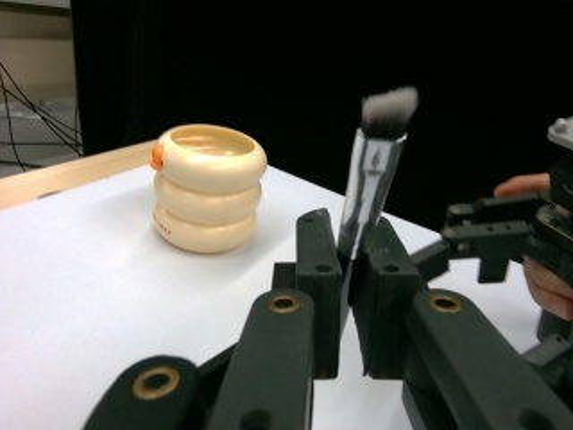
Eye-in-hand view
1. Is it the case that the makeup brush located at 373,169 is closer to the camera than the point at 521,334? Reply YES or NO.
YES
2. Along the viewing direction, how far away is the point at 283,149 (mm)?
1130
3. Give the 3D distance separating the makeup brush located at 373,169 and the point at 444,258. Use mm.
172
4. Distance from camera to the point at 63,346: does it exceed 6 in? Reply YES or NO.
YES
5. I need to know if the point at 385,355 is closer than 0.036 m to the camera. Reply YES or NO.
NO
